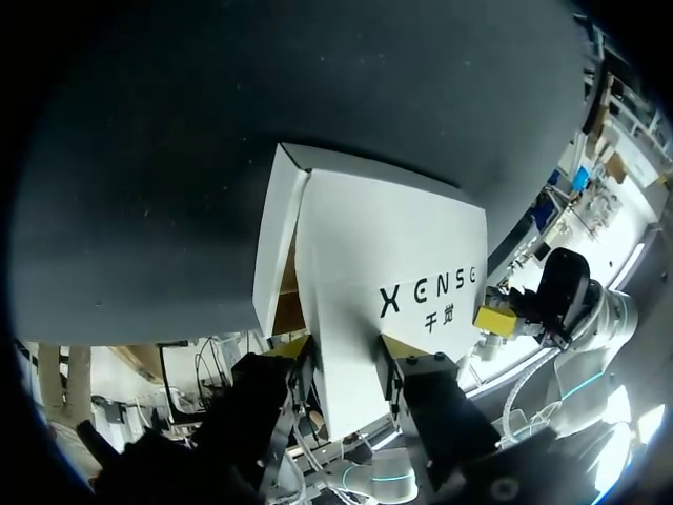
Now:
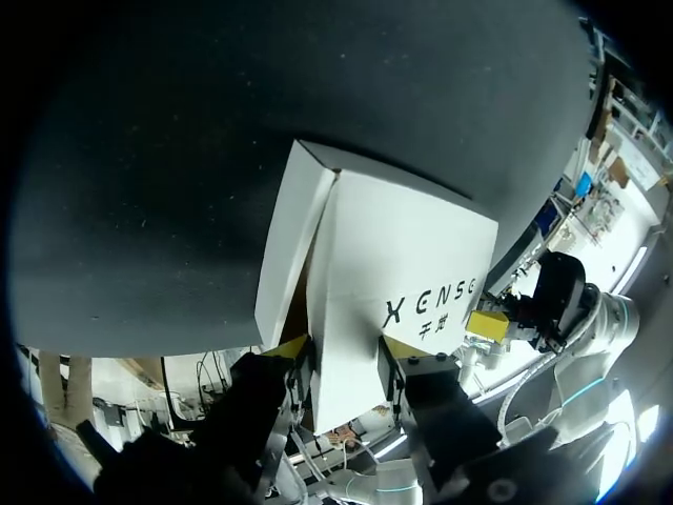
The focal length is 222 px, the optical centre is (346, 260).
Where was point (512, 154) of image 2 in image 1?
[499, 145]
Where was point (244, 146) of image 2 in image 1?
[238, 144]
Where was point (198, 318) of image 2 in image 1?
[197, 301]
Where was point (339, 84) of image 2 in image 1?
[320, 87]
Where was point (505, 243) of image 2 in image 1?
[498, 232]
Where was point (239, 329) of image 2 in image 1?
[237, 311]
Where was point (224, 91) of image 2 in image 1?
[219, 97]
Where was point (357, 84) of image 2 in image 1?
[337, 86]
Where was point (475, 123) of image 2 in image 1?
[457, 116]
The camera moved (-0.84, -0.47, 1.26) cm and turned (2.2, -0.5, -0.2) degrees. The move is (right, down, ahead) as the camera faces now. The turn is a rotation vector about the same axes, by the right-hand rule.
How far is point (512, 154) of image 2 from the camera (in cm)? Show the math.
Match in image 1: (499, 145)
Lens distortion: too large to triangulate
Depth ≈ 17.5 cm
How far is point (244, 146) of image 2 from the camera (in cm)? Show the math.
Match in image 1: (238, 144)
Lens distortion: too large to triangulate
Depth ≈ 7.9 cm
